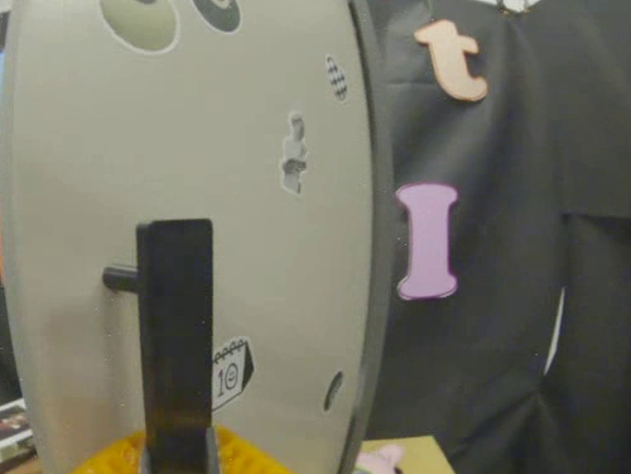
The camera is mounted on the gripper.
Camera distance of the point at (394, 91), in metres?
1.009 m
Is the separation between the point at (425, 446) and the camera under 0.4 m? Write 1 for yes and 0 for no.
0
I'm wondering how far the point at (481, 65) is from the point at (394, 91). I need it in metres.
0.335 m
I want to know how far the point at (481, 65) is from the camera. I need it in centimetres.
102.4 cm
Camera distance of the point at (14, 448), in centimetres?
51.5 cm
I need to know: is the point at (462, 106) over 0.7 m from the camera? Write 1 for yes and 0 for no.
1
